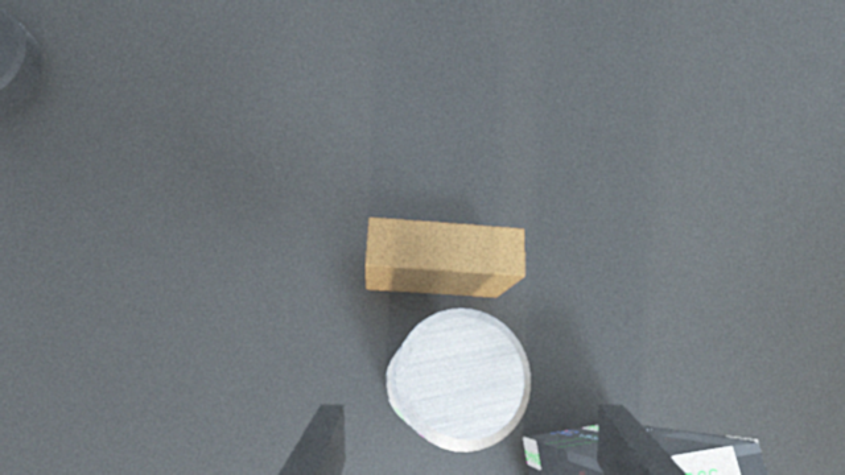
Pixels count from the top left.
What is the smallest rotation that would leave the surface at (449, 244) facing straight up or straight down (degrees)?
0
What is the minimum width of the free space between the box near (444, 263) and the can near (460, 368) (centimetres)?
3
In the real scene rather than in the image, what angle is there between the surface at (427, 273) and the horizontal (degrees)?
88
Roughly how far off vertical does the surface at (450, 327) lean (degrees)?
90
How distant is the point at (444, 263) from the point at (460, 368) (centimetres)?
9
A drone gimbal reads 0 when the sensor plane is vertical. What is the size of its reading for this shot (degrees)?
72
